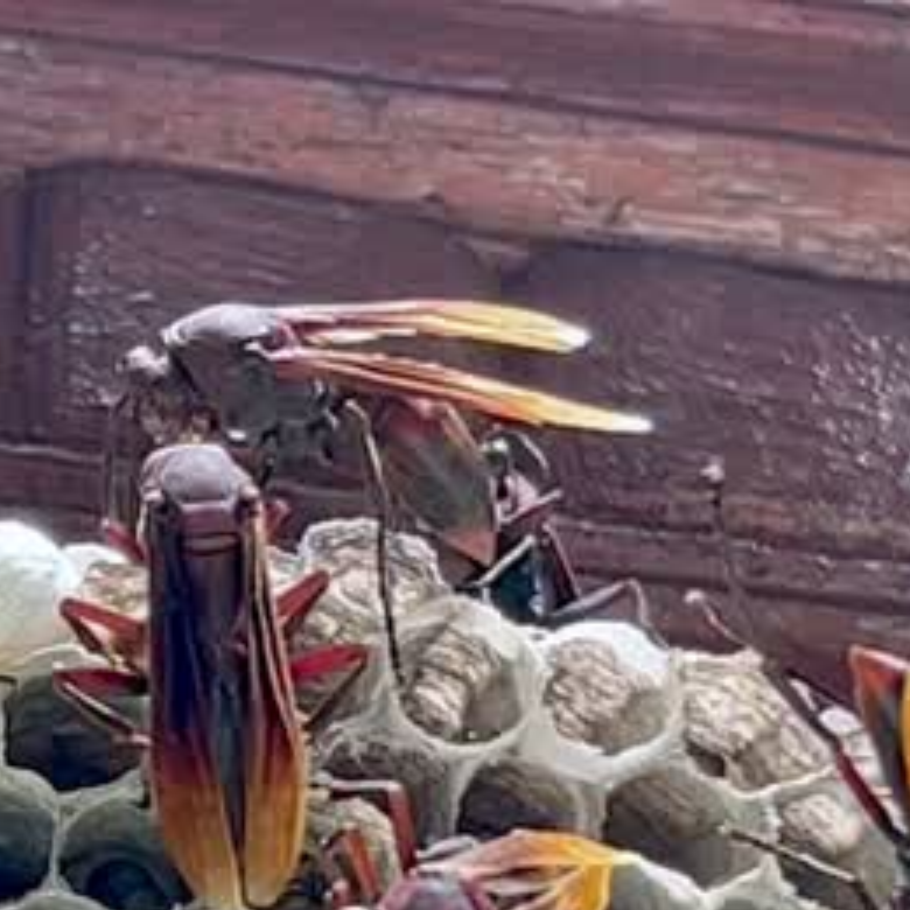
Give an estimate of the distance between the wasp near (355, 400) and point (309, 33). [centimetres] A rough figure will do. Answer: My estimate is 8 centimetres.
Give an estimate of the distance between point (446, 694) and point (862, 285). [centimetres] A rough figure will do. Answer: My estimate is 10 centimetres.
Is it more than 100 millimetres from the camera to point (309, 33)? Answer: Yes.
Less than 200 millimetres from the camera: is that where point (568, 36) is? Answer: No.
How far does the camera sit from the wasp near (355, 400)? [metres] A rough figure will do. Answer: That's 0.26 metres.
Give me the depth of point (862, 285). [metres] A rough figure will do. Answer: Its depth is about 0.35 metres.
